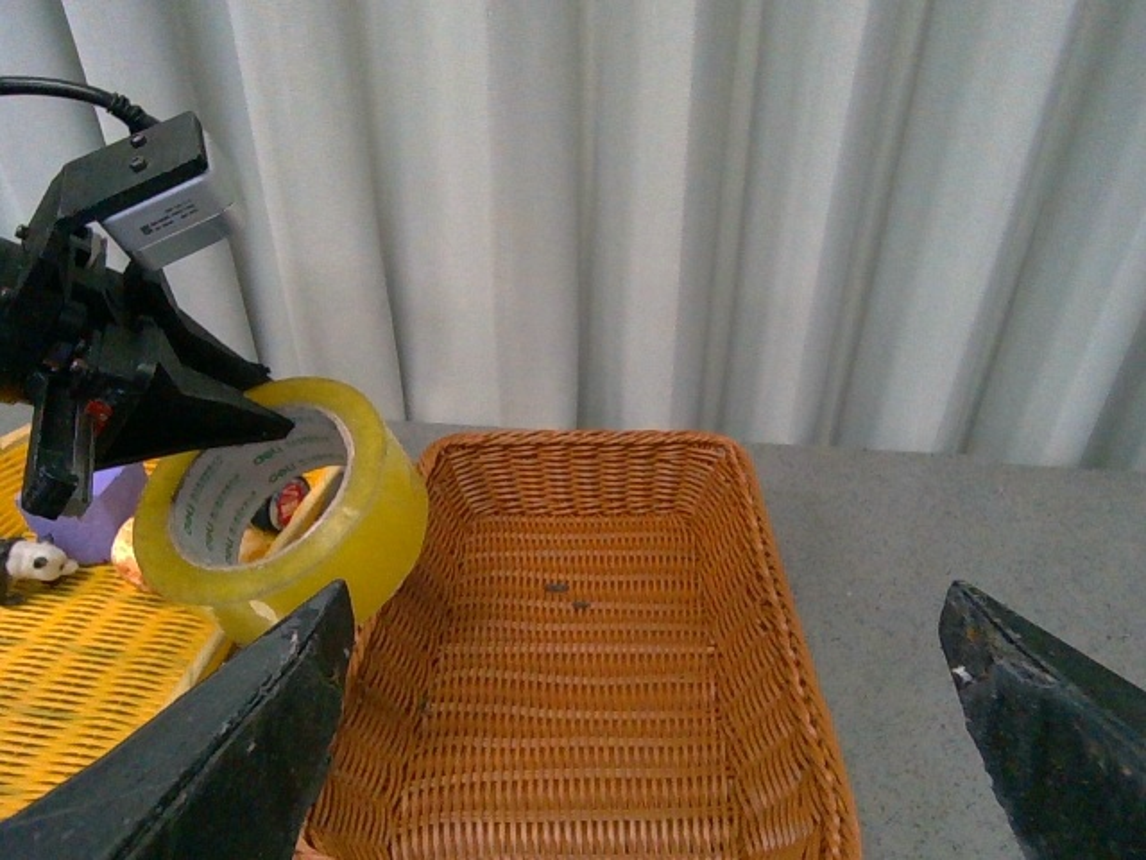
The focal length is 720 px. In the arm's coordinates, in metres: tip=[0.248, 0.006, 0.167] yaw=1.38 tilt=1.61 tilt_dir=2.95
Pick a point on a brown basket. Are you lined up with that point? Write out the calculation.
Brown basket: pixel (582, 681)
Going straight down, the gripper lands: below the picture
Offset right in the picture ≈ -0.011 m
Offset up in the picture ≈ 0.230 m
Picture right, in the arm's axes = (cos(yaw), sin(yaw)) = (cos(1.38), sin(1.38)) = (0.190, 0.982)
Picture up, in the arm's axes = (-sin(yaw), cos(yaw)) = (-0.982, 0.190)
Move = offset right * picture right + offset up * picture up = -0.011 * (0.190, 0.982) + 0.230 * (-0.982, 0.190) = (-0.228, 0.033) m
New position = tip + move = (0.248, 0.006) + (-0.228, 0.033) = (0.020, 0.039) m
Length of the move = sqrt((-0.228)^2 + 0.033^2) = 0.230 m
Lined up (within 0.02 m)? 0.230 >= 0.02, so no
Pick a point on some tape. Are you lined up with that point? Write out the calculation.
Tape: pixel (201, 500)
Going straight down, the gripper lands: below the picture
Offset right in the picture ≈ -0.175 m
Offset up in the picture ≈ 0.184 m
Picture right, in the arm's axes = (cos(yaw), sin(yaw)) = (cos(1.38), sin(1.38)) = (0.190, 0.982)
Picture up, in the arm's axes = (-sin(yaw), cos(yaw)) = (-0.982, 0.190)
Move = offset right * picture right + offset up * picture up = -0.175 * (0.190, 0.982) + 0.184 * (-0.982, 0.190) = (-0.214, -0.137) m
New position = tip + move = (0.248, 0.006) + (-0.214, -0.137) = (0.034, -0.131) m
Length of the move = sqrt((-0.214)^2 + (-0.137)^2) = 0.254 m
Lined up (within 0.02 m)? 0.254 >= 0.02, so no
